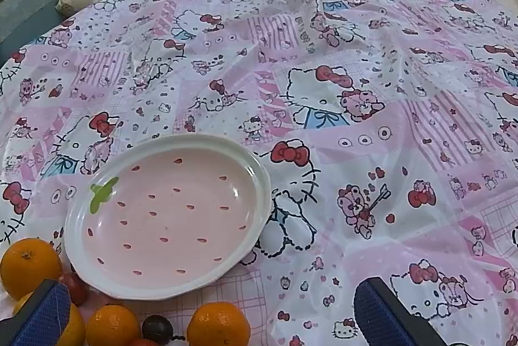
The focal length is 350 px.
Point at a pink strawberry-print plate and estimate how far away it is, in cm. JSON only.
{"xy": [249, 170], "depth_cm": 33.0}
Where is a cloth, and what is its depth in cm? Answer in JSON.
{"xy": [422, 157], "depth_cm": 29.2}
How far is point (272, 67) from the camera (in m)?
0.479
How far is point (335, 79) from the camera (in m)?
0.412
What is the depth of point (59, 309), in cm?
10.2
